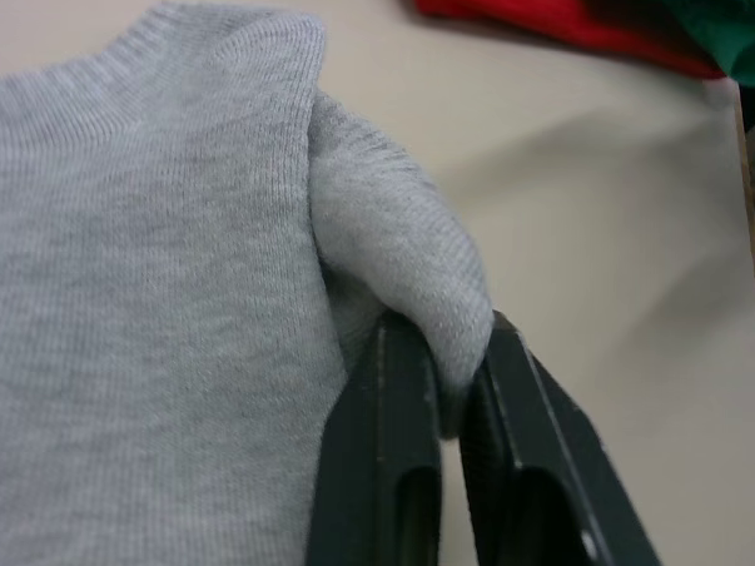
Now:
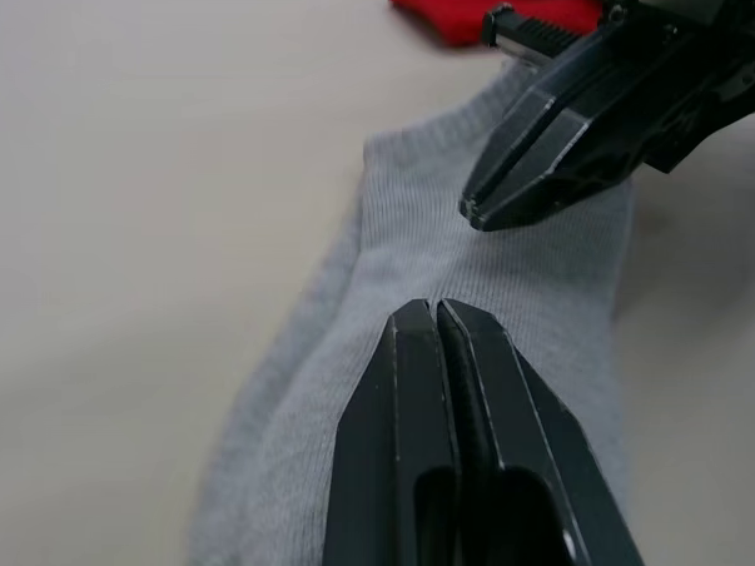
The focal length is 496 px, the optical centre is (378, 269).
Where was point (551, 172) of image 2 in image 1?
moved
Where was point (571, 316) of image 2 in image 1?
hidden
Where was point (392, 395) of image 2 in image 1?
on the gripper
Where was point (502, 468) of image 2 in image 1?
on the gripper
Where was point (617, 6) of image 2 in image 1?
moved
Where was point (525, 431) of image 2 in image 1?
on the gripper
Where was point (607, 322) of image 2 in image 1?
hidden
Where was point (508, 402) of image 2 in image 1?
on the gripper
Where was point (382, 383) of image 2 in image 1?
on the gripper
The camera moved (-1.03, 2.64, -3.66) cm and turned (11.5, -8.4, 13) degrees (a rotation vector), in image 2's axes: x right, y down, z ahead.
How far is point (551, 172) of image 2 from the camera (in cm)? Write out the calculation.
Match in image 1: it moved, so can't triangulate
Depth ≈ 11.2 cm
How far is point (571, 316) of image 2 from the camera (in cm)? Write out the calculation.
Match in image 1: hidden, so can't triangulate
Depth ≈ 12.0 cm
